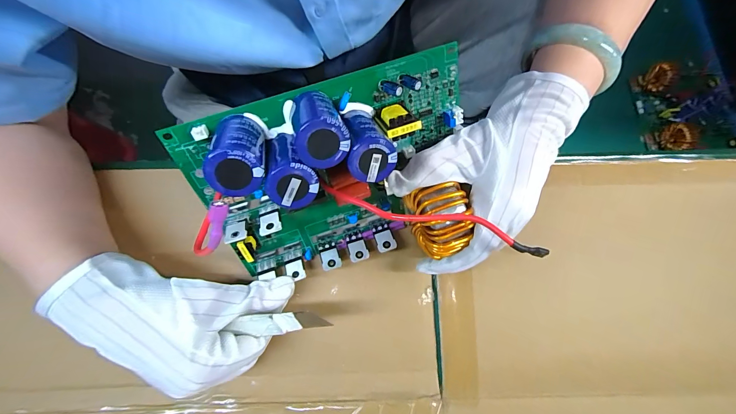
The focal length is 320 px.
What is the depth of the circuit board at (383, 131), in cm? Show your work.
Opposite edges: (157, 138), (458, 47)
True span ≈ 21.9 cm
Apparent span = √((458 - 157)² + (138 - 47)²) = 314 px
Depth = focal length × true span / apparent span = 320 × 21.9 / 314 = 22.3 cm
